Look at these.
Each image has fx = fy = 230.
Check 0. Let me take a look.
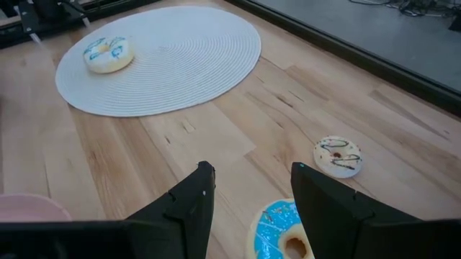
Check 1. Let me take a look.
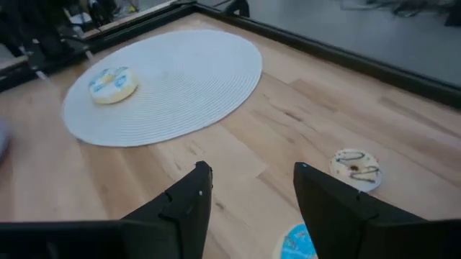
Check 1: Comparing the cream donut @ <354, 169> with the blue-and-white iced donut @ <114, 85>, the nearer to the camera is the cream donut.
